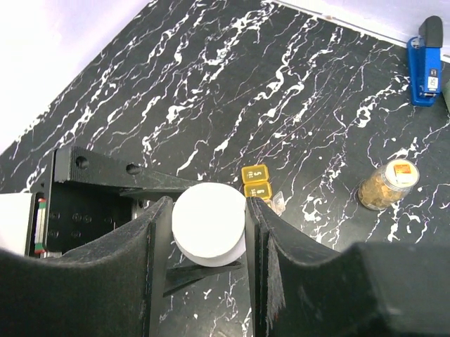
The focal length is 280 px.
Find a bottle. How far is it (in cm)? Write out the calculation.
Pixel: (392, 180)
Edge pixels: (378, 167), (397, 200)
Size in pixels = sqrt((397 - 378)^2 + (200 - 167)^2) = 38 px
Physical size: about 5.0 cm
Depth = focal length * physical size / size in pixels = 280 * 5.0 / 38 = 36.8 cm
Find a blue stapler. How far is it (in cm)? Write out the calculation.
Pixel: (424, 47)
Edge pixels: (425, 20), (425, 106)
Size in pixels = 106 - 20 = 86 px
Physical size: about 14.9 cm
Depth = focal length * physical size / size in pixels = 280 * 14.9 / 86 = 48.5 cm
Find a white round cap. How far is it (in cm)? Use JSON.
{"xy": [208, 217], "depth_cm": 14.7}
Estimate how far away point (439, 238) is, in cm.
39.4
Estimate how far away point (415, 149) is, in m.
0.447
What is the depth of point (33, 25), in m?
0.523
